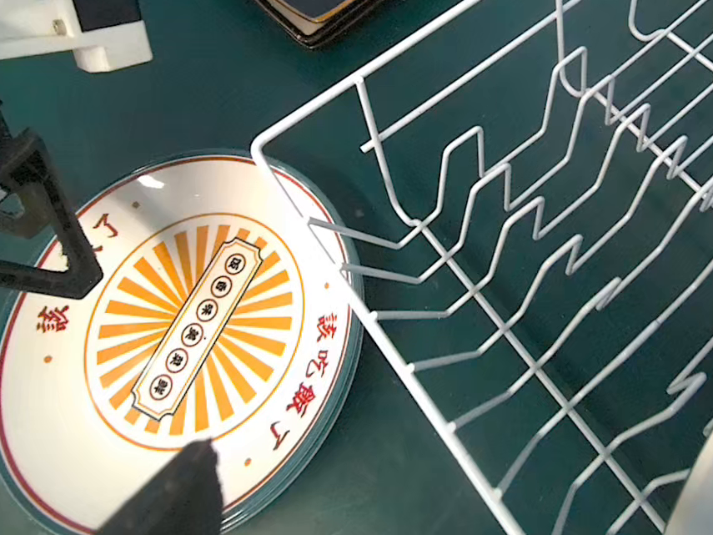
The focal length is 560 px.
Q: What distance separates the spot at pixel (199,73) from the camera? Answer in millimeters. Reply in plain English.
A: I'd estimate 446 millimetres.
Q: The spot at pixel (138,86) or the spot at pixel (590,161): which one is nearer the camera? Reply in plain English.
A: The spot at pixel (590,161) sits closer.
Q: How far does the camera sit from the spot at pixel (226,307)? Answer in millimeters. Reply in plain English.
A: Around 368 millimetres.
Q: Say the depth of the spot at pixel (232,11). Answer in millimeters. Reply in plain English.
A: Maybe 460 millimetres.
